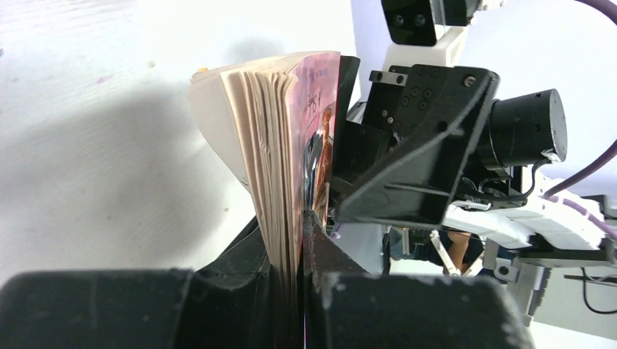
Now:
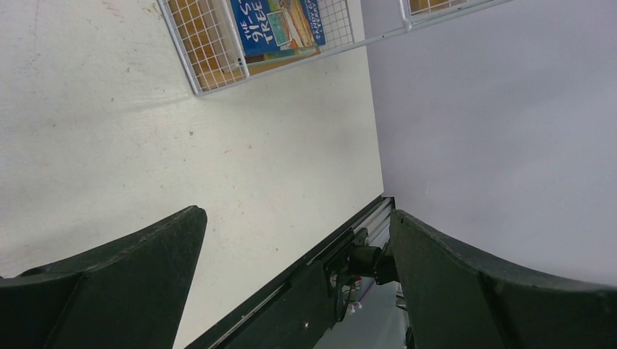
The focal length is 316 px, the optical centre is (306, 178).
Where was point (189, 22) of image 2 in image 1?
out of view
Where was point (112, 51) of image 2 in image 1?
out of view
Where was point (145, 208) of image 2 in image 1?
out of view
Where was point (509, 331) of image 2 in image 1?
on the gripper
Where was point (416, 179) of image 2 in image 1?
hidden
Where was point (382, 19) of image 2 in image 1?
out of view
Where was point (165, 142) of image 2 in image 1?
out of view
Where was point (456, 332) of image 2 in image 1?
on the gripper
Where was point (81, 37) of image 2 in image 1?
out of view
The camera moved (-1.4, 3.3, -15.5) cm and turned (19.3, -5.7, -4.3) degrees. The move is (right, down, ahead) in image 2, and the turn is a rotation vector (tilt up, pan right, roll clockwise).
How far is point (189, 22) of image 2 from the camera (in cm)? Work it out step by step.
In image 1: out of view, so can't triangulate
Estimated depth ≈ 32.8 cm
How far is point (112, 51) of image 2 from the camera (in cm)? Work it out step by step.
In image 1: out of view, so can't triangulate
Estimated depth ≈ 28.2 cm
